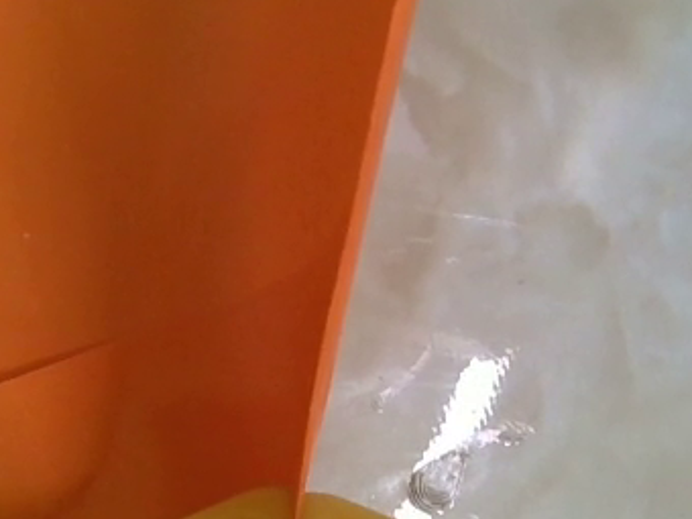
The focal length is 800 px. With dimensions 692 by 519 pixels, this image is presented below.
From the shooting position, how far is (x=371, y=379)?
11.4 centimetres

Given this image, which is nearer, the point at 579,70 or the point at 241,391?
the point at 241,391

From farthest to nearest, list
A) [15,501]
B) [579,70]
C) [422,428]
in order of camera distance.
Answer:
[579,70] > [422,428] > [15,501]

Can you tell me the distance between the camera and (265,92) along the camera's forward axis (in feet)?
0.368

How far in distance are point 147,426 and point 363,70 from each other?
0.195 ft

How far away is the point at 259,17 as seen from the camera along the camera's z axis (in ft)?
0.371

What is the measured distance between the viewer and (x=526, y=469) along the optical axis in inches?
4.77

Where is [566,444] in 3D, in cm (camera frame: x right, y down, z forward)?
(3.3, 2.8, 12.5)

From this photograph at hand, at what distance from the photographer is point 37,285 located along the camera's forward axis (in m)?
0.098

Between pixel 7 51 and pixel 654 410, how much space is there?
0.111 meters

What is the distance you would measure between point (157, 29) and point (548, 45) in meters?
0.066

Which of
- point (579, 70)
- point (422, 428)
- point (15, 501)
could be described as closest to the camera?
point (15, 501)

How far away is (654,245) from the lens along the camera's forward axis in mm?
138

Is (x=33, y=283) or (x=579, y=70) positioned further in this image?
(x=579, y=70)

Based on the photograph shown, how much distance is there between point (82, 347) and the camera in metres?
0.100

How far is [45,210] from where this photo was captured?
10.0 cm

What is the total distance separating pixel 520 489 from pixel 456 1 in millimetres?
76

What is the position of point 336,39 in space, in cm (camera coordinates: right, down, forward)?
(-0.1, -3.2, 11.8)

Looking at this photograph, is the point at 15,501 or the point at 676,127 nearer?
the point at 15,501

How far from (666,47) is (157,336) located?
0.341 ft

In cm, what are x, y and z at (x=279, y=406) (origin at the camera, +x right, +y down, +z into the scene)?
(-0.9, 1.9, 10.7)

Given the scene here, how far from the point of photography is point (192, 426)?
0.103 metres

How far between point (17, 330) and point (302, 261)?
0.038 metres
